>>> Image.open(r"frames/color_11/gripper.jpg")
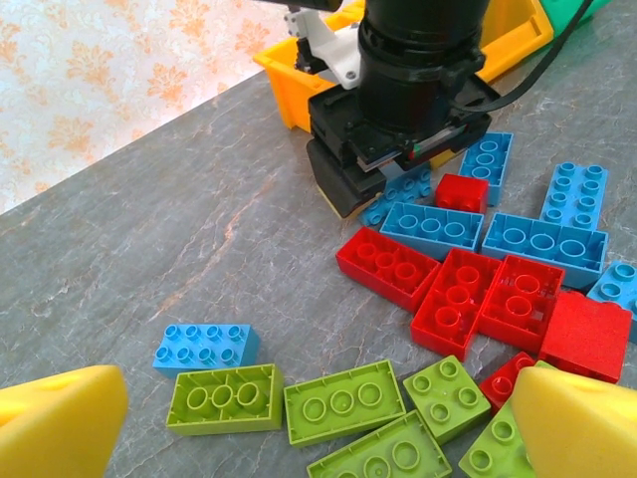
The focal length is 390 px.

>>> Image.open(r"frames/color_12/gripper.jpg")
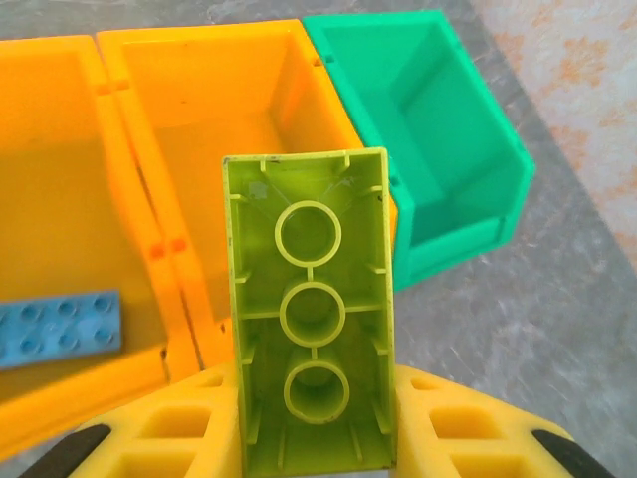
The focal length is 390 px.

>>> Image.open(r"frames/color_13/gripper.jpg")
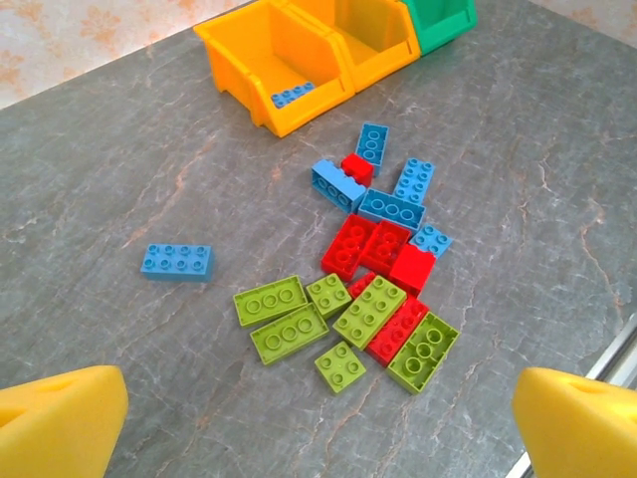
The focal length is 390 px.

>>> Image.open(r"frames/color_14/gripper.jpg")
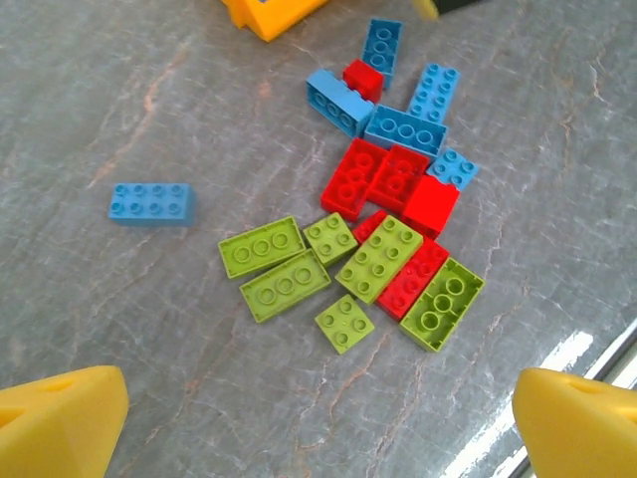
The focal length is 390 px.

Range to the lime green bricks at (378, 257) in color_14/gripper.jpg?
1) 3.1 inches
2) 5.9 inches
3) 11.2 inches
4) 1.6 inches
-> 3)
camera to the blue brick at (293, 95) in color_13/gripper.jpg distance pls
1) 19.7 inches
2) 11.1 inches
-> 1)
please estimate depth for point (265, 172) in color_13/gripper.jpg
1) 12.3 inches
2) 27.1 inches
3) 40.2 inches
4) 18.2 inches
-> 4)
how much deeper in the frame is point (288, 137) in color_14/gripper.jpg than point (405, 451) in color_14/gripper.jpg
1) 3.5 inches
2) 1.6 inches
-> 1)
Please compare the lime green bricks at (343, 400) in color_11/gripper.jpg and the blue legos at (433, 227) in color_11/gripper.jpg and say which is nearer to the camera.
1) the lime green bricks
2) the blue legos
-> 1)
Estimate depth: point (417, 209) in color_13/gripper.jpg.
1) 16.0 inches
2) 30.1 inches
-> 1)
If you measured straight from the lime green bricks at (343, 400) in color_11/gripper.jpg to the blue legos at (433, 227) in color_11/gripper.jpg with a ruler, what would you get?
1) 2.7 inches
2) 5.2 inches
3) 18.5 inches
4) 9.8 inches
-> 2)
